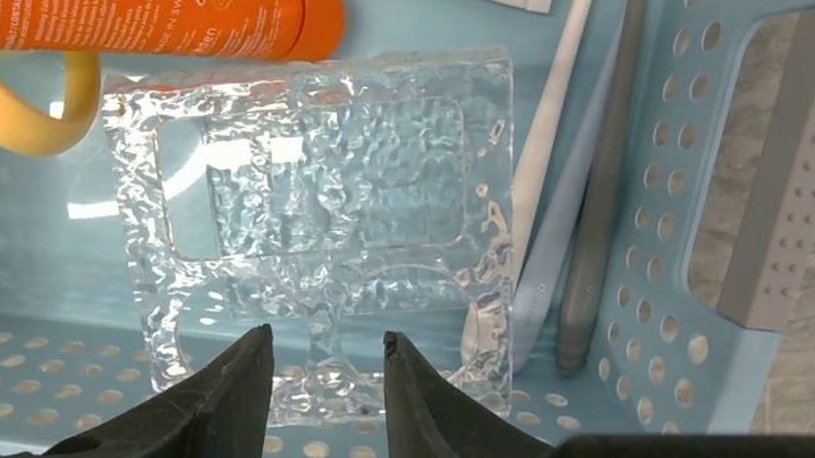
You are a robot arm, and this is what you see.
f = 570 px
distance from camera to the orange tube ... 14.8 centimetres
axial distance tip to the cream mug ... 3.2 centimetres
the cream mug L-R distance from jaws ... 7.3 centimetres to the left
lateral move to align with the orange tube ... 3.5 centimetres to the left
